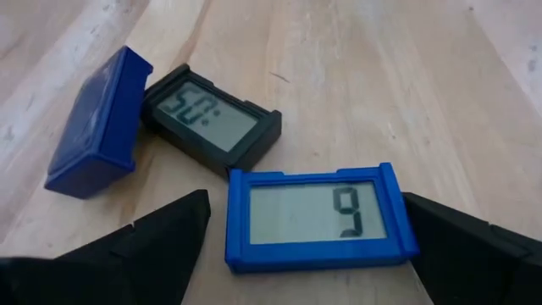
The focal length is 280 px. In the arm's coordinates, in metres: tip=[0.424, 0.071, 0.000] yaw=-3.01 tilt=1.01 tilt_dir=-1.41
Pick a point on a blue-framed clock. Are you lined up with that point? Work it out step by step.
Blue-framed clock: at (318, 214)
Where the gripper would land if lowered vertically: (298, 198)
Offset right in the image: about 0.007 m
Offset up in the image: about -0.009 m
Image right, in the arm's axes = (cos(yaw), sin(yaw)) = (cos(-3.01), sin(-3.01)) = (-0.991, -0.131)
Image up, in the arm's axes = (-sin(yaw), cos(yaw)) = (0.131, -0.991)
Move = offset right * image right + offset up * image up = 0.007 * (-0.991, -0.131) + (-0.009) * (0.131, -0.991) = (-0.008, 0.008) m
Target = tip + move = (0.424, 0.071) + (-0.008, 0.008) = (0.416, 0.079) m
Length of the move = sqrt((-0.008)^2 + 0.008^2) = 0.011 m
Lined up (within 0.02 m)? 0.011 < 0.02, so yes
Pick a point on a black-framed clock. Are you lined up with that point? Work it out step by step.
Black-framed clock: at (212, 120)
Where the gripper would land if lowered vertically: (298, 198)
Offset right in the image: about -0.038 m
Offset up in the image: about 0.036 m
Image right, in the arm's axes = (cos(yaw), sin(yaw)) = (cos(-3.01), sin(-3.01)) = (-0.991, -0.131)
Image up, in the arm's axes = (-sin(yaw), cos(yaw)) = (0.131, -0.991)
Move = offset right * image right + offset up * image up = -0.038 * (-0.991, -0.131) + 0.036 * (0.131, -0.991) = (0.042, -0.031) m
Target = tip + move = (0.424, 0.071) + (0.042, -0.031) = (0.466, 0.040) m
Length of the move = sqrt(0.042^2 + (-0.031)^2) = 0.052 m
Lined up (within 0.02 m)? 0.052 >= 0.02, so no
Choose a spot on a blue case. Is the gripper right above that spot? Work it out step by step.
Blue case: at (93, 123)
Where the gripper would land if lowered vertically: (298, 198)
Offset right in the image: about -0.077 m
Offset up in the image: about 0.020 m
Image right, in the arm's axes = (cos(yaw), sin(yaw)) = (cos(-3.01), sin(-3.01)) = (-0.991, -0.131)
Image up, in the arm's axes = (-sin(yaw), cos(yaw)) = (0.131, -0.991)
Move = offset right * image right + offset up * image up = -0.077 * (-0.991, -0.131) + 0.020 * (0.131, -0.991) = (0.079, -0.010) m
Target = tip + move = (0.424, 0.071) + (0.079, -0.010) = (0.503, 0.061) m
Length of the move = sqrt(0.079^2 + (-0.010)^2) = 0.080 m
Lined up (within 0.02 m)? 0.080 >= 0.02, so no
